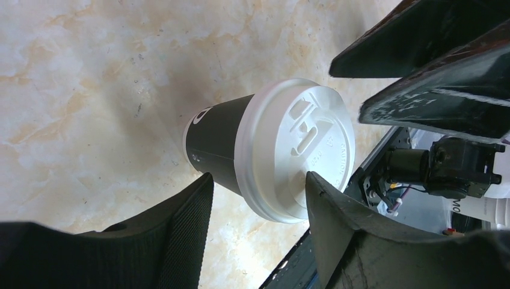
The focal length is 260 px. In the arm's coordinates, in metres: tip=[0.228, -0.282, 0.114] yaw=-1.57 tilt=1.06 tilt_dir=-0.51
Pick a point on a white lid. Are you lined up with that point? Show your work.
White lid: pixel (294, 138)
Going straight down, the gripper lands at: (259, 178)
Gap right in the picture ~ 0.008 m
Gap up in the picture ~ 0.022 m
Picture right, in the arm's axes = (cos(yaw), sin(yaw)) = (cos(-1.57), sin(-1.57)) = (0.001, -1.000)
Picture up, in the arm's axes = (-sin(yaw), cos(yaw)) = (1.000, 0.001)
Move = gap right * picture right + gap up * picture up = 0.008 * (0.001, -1.000) + 0.022 * (1.000, 0.001) = (0.022, -0.008) m
Goal = tip + move = (0.228, -0.282) + (0.022, -0.008) = (0.250, -0.290) m
Distance to move = sqrt(0.022**2 + (-0.008)**2) = 0.023 m
Lined up (within 0.02 m)? 0.023 >= 0.02, so no
